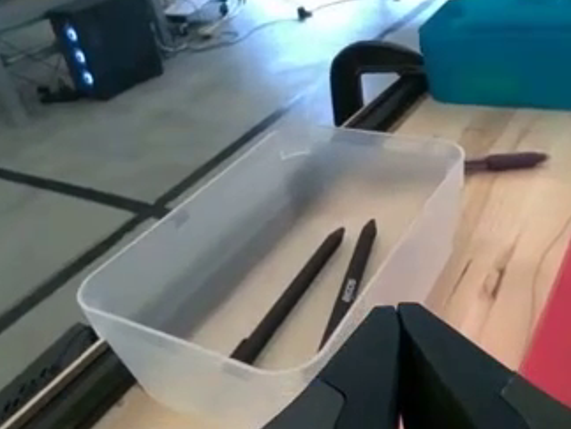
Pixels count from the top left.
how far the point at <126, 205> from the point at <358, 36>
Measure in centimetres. About 192.5 centimetres
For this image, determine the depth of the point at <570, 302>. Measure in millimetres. About 237 millimetres
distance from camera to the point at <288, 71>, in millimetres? About 3168 millimetres
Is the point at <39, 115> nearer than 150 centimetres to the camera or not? No
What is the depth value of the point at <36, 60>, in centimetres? About 354.7 centimetres
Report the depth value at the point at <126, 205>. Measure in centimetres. About 222.1 centimetres
